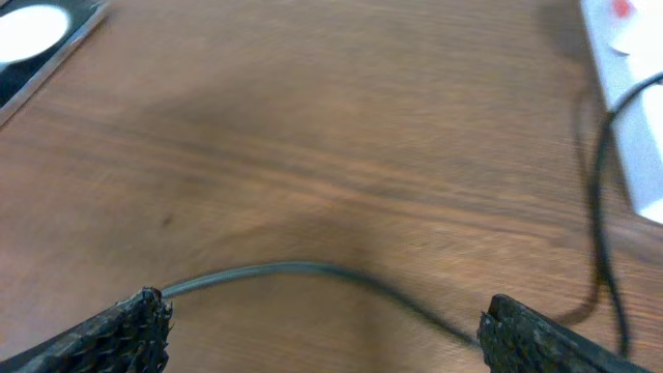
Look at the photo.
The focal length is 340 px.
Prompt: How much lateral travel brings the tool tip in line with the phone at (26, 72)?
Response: 8.0 inches to the left

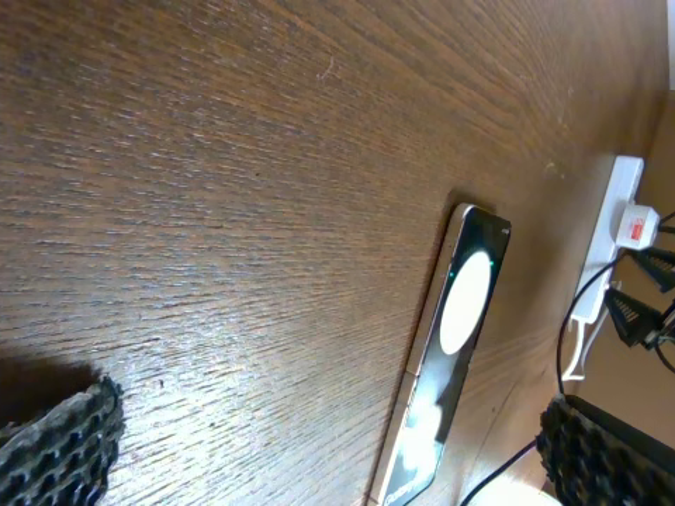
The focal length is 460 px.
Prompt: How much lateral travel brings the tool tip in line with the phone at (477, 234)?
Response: 2.7 inches to the right

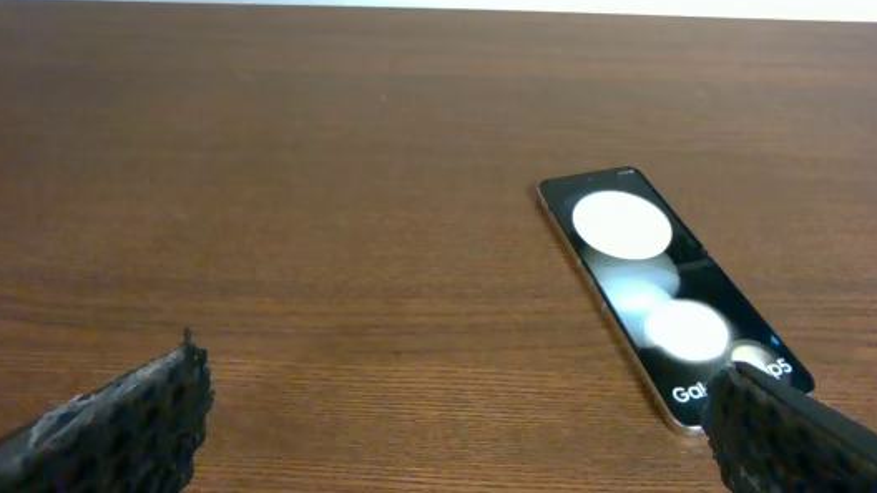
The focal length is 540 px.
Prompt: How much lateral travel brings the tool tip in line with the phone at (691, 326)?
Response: 4.3 inches to the right

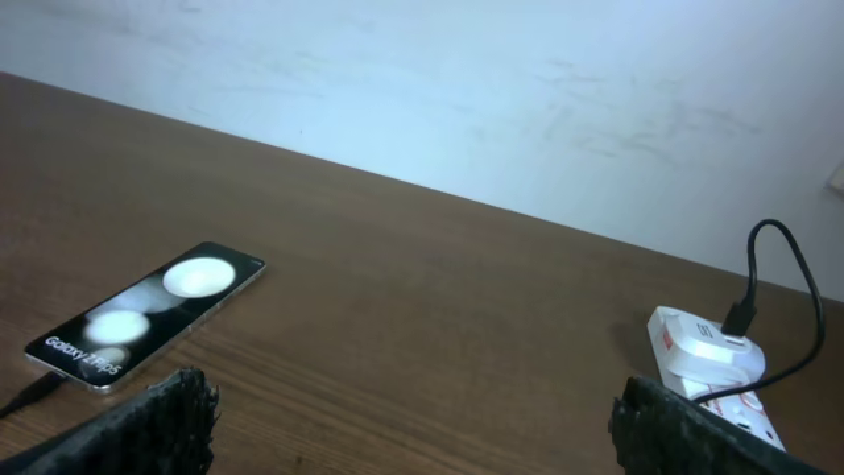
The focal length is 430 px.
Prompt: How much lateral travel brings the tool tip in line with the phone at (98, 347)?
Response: 8.5 inches to the left

